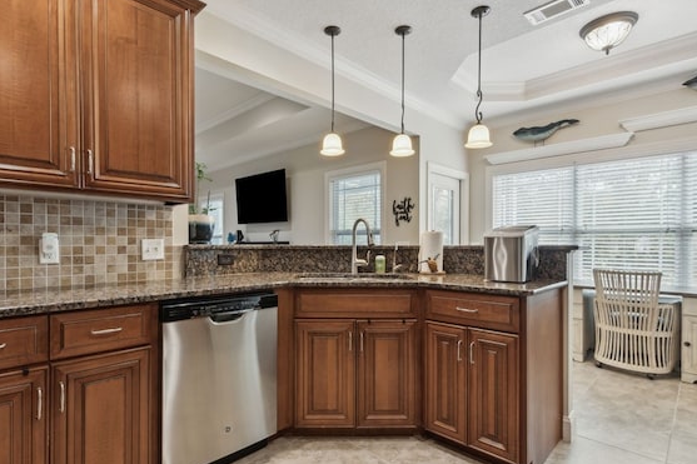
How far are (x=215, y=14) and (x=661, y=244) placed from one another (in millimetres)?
4417

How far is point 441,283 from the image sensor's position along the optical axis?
2.09 metres

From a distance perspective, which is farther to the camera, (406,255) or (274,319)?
(406,255)

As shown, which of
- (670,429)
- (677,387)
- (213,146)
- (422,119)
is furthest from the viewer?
(213,146)

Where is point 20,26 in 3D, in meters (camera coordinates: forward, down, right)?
(1.48, -0.83, -1.33)

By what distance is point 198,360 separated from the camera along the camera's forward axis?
1.75 metres

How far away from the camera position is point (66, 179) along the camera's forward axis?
5.24 ft

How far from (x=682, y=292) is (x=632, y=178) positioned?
50.7 inches

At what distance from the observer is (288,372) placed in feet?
7.09

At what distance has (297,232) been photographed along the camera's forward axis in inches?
222

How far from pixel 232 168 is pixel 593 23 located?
18.3 ft

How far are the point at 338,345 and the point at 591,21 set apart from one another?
302 centimetres

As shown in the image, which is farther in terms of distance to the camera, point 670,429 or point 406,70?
point 406,70

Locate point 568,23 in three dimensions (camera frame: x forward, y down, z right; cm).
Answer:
(293, -160, 168)

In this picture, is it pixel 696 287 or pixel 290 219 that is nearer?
pixel 696 287

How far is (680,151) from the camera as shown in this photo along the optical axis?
3629mm

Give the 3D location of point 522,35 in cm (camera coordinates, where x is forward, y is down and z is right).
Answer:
(305, -157, 139)

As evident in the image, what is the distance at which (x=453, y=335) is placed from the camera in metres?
2.05

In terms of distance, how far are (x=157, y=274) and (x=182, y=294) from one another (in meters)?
0.64

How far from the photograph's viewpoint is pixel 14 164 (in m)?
1.47

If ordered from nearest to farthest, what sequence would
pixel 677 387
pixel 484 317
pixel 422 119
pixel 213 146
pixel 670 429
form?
1. pixel 484 317
2. pixel 670 429
3. pixel 677 387
4. pixel 422 119
5. pixel 213 146

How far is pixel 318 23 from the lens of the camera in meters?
2.56

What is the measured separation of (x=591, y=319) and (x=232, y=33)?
427 cm
